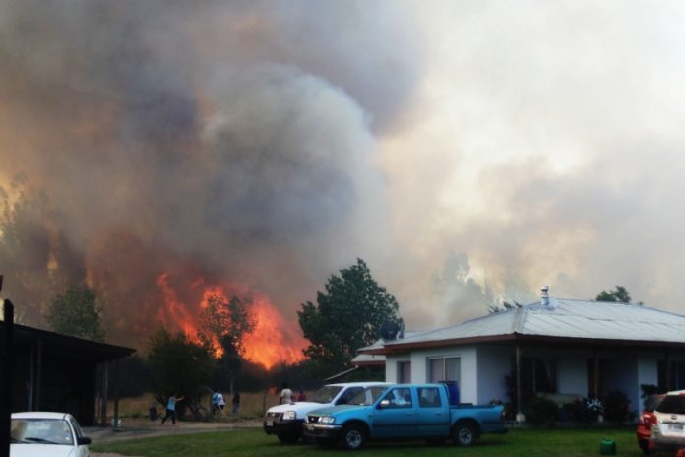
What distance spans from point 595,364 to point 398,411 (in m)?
10.3

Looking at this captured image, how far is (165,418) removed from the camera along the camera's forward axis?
38781 millimetres

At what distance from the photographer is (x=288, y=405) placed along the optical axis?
23.1 meters

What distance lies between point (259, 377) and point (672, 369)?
5137 centimetres

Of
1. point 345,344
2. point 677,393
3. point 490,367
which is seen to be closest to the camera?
point 677,393

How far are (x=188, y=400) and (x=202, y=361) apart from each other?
2211 mm

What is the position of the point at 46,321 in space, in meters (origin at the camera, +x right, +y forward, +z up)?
(-27.91, 76.25, -8.78)

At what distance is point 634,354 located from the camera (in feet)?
98.0

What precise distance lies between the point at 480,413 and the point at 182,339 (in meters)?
27.2

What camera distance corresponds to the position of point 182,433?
2948 centimetres

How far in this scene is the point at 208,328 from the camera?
7662 centimetres

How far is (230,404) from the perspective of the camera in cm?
6150

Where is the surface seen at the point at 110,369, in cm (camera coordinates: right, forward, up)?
(-2160, 7531, -1316)

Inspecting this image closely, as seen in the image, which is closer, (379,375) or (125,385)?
(379,375)

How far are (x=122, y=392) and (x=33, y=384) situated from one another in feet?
152

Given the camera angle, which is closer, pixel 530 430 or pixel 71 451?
pixel 71 451

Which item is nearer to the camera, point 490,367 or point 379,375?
point 490,367

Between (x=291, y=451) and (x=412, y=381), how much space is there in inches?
512

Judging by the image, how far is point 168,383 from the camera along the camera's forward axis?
4456 centimetres

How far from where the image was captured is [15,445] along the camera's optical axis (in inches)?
504

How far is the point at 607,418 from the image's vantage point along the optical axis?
2889 cm

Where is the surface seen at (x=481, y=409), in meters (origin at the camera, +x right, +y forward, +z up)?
(3.74, 21.70, -4.85)

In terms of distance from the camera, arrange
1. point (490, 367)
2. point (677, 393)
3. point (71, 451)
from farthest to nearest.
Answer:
point (490, 367) > point (677, 393) > point (71, 451)
